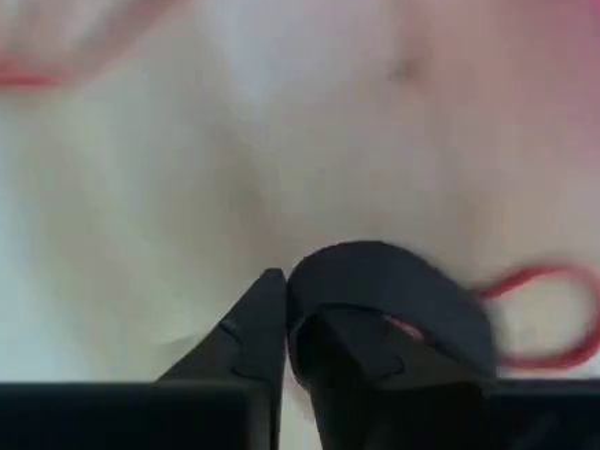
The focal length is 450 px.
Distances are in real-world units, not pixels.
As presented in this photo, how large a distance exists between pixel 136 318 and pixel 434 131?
0.094 metres

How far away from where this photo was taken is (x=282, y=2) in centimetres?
10.9

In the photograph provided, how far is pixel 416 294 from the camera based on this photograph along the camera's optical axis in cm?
12.0

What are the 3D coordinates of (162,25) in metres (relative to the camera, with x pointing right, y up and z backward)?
(-0.035, 0.051, -0.110)

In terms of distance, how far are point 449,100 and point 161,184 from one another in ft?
0.250

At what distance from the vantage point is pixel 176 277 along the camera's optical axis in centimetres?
12.1

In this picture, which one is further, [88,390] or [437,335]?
[437,335]

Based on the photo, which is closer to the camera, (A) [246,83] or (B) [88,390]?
(B) [88,390]

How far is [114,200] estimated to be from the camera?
11.7 centimetres

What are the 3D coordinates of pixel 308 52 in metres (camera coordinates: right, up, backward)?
(0.002, 0.043, -0.111)

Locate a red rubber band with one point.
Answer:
[555, 316]

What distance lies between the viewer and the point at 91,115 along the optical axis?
11.3 cm

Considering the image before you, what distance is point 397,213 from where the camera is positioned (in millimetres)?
118

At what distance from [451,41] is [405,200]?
1.57 inches

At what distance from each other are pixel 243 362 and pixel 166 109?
0.249 feet

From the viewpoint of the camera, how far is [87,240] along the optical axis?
0.119 meters

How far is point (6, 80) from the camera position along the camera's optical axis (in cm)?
11.2
